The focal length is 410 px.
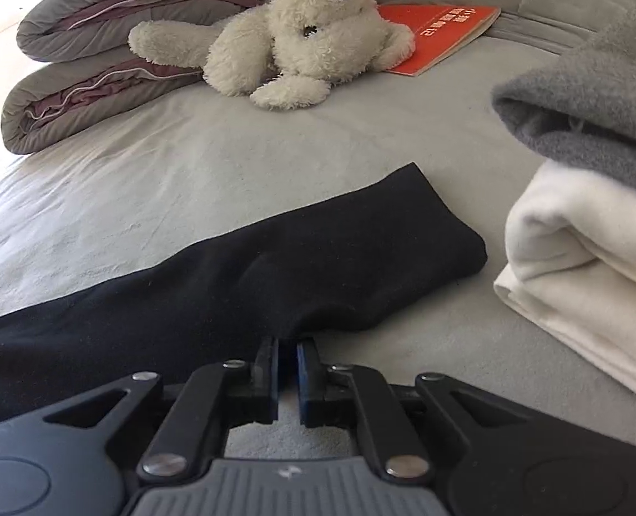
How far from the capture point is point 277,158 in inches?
11.29

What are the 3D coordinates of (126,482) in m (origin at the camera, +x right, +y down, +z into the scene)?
(-0.028, 0.035, 0.051)

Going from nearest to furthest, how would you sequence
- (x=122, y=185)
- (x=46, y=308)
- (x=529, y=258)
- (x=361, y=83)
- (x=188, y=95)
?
(x=529, y=258) < (x=46, y=308) < (x=122, y=185) < (x=361, y=83) < (x=188, y=95)

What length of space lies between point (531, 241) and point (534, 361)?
0.152 feet

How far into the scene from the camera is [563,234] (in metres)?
0.118

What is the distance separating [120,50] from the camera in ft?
1.689

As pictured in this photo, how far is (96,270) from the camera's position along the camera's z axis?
24.3cm

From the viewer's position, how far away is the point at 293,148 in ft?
0.964

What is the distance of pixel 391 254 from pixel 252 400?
0.112 meters

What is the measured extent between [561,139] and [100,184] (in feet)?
1.175

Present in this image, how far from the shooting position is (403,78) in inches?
14.03

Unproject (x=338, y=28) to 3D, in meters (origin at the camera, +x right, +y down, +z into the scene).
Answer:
(0.023, -0.215, 0.345)

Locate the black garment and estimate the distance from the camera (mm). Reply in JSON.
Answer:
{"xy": [184, 299], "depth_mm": 178}

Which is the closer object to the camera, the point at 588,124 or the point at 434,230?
the point at 588,124

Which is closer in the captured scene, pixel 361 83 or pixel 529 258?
pixel 529 258

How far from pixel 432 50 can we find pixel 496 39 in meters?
0.079

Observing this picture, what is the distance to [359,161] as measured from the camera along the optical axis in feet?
0.863

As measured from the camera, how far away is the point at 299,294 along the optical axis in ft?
0.526

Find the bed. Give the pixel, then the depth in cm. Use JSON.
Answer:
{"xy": [151, 167], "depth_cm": 33.4}
